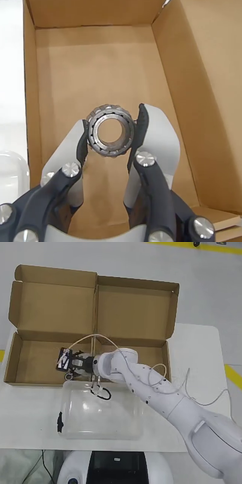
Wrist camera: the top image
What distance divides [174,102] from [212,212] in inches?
5.83

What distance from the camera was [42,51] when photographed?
261mm

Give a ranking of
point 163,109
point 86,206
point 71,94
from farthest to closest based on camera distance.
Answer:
point 163,109
point 71,94
point 86,206

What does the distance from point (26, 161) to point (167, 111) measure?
205 millimetres

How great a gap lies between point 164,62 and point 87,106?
0.470 feet

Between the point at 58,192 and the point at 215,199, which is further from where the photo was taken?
the point at 215,199

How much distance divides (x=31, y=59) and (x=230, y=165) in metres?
0.267

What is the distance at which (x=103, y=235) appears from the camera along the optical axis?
19.3 centimetres

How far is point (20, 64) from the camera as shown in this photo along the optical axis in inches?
9.95

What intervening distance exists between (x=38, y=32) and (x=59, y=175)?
10.66 inches

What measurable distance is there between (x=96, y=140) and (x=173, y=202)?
0.197ft

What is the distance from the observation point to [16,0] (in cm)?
28.2

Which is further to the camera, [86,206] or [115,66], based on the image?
[115,66]

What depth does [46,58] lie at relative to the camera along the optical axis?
259 mm

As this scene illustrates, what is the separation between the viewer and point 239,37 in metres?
0.242

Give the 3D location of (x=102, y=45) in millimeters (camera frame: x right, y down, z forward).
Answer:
(-30, -121, 285)

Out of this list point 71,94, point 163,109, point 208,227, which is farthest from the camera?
point 163,109

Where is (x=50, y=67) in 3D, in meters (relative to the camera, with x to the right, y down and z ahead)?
(-0.105, -0.079, 0.256)

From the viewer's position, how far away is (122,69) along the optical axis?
27.9cm

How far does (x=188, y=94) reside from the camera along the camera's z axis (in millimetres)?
253

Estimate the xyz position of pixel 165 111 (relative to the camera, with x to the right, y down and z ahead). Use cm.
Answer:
(6.4, -1.4, 27.2)

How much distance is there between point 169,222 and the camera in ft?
0.208

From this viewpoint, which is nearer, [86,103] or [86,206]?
[86,206]
